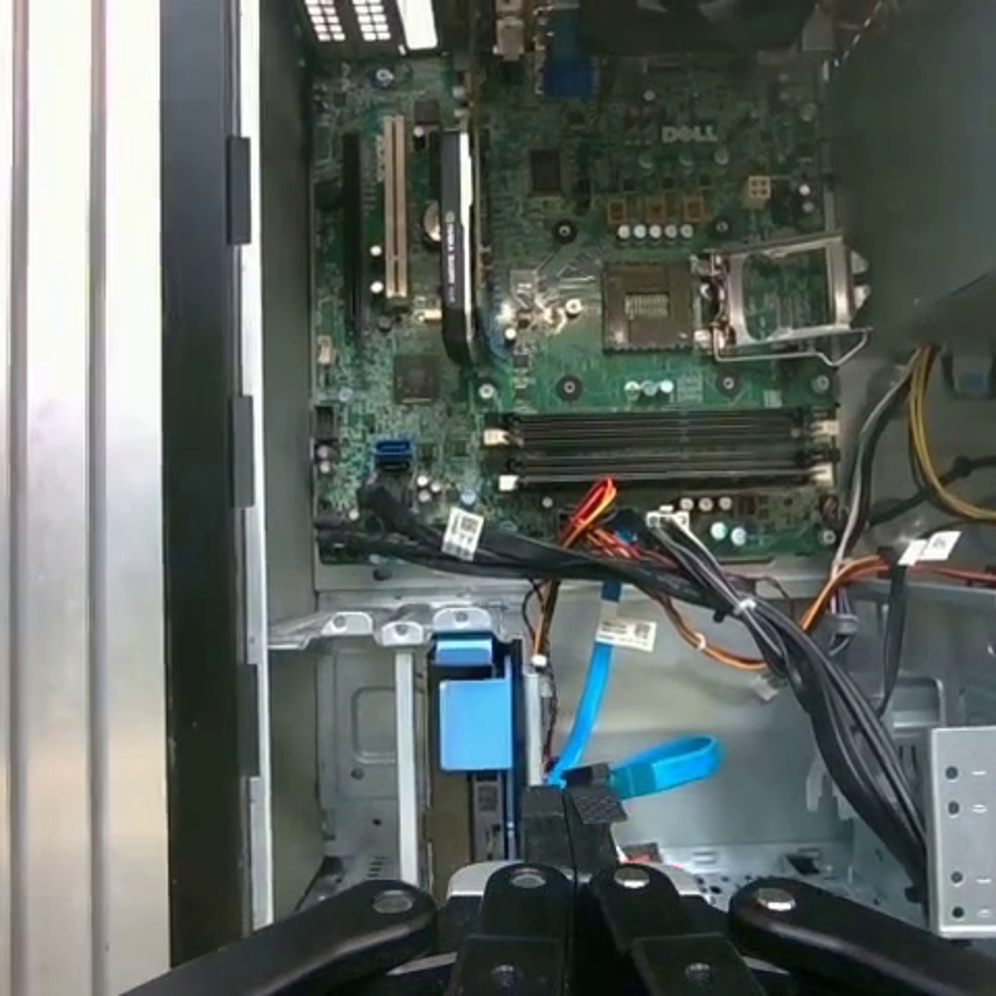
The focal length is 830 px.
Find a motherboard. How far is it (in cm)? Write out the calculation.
Location: (602, 310)
Opposite edges: (314, 286), (833, 286)
Apparent size = 833 - 314 = 519 px
Real size ≈ 23.9 cm
Distance from the camera = focal length · real size / apparent size = 830 · 23.9 / 519 = 38.2 cm
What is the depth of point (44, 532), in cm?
40.3
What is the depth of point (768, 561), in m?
0.391
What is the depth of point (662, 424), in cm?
37.8
